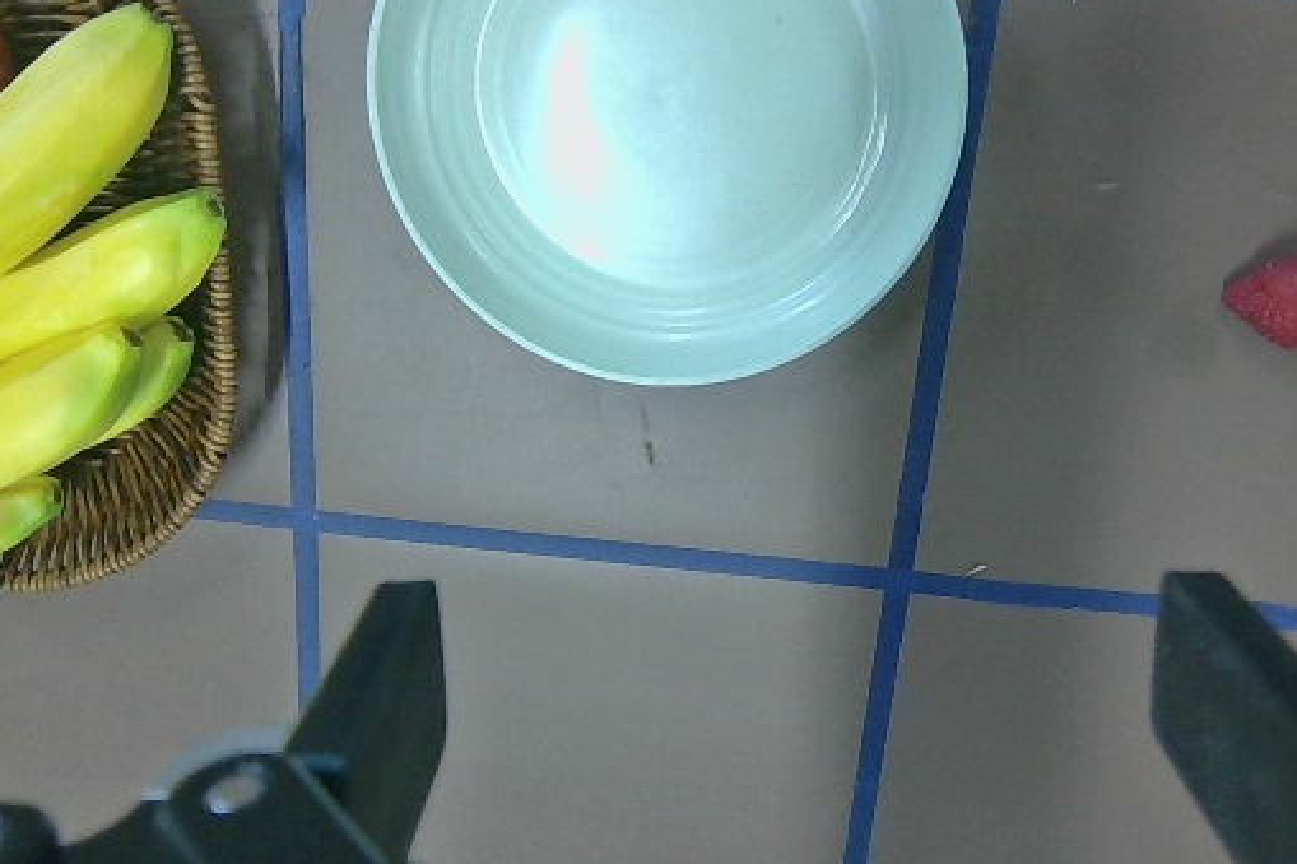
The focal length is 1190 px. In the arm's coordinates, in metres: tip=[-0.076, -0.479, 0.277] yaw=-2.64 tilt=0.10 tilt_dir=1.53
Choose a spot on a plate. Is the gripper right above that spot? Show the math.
Plate: pixel (671, 62)
Spot straight below the gripper: (800, 199)
Offset right in the picture ≈ -0.045 m
Offset up in the picture ≈ 0.047 m
Picture right, in the arm's axes = (cos(yaw), sin(yaw)) = (cos(-2.64), sin(-2.64)) = (-0.877, -0.481)
Picture up, in the arm's axes = (-sin(yaw), cos(yaw)) = (0.481, -0.877)
Move = offset right × picture right + offset up × picture up = -0.045 × (-0.877, -0.481) + 0.047 × (0.481, -0.877) = (0.062, -0.020) m
Target = tip + move = (-0.076, -0.479) + (0.062, -0.020) = (-0.014, -0.499) m
Length of the move = √(0.062² + (-0.020)²) = 0.065 m
Lined up (within 0.02 m)? 0.065 ≥ 0.02, so no
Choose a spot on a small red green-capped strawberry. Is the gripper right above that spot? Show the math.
Small red green-capped strawberry: pixel (1288, 296)
Spot straight below the gripper: (800, 199)
Offset right in the picture ≈ 0.163 m
Offset up in the picture ≈ -0.031 m
Picture right, in the arm's axes = (cos(yaw), sin(yaw)) = (cos(-2.64), sin(-2.64)) = (-0.877, -0.481)
Picture up, in the arm's axes = (-sin(yaw), cos(yaw)) = (0.481, -0.877)
Move = offset right × picture right + offset up × picture up = 0.163 × (-0.877, -0.481) + (-0.031) × (0.481, -0.877) = (-0.158, -0.051) m
Target = tip + move = (-0.076, -0.479) + (-0.158, -0.051) = (-0.234, -0.530) m
Length of the move = √((-0.158)² + (-0.051)²) = 0.166 m
Lined up (within 0.02 m)? 0.166 ≥ 0.02, so no
